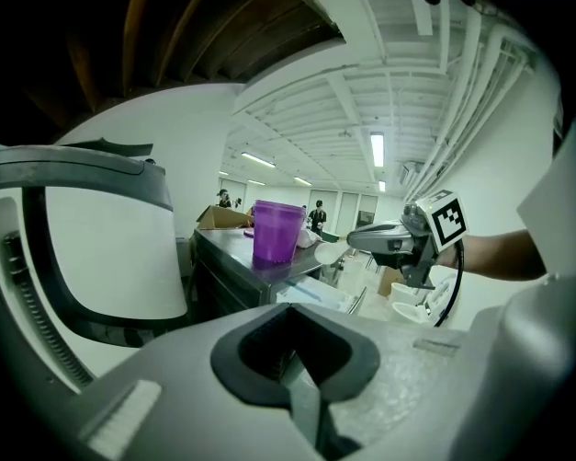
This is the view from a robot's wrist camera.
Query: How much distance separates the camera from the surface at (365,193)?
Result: Around 434.8 cm.
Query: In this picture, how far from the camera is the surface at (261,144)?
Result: Around 314.4 cm.
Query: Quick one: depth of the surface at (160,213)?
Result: Around 21.7 cm.
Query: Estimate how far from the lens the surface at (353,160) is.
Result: Around 310.9 cm.
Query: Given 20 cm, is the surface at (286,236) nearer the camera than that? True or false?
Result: False.
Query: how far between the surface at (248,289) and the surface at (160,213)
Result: Around 25.5 cm.
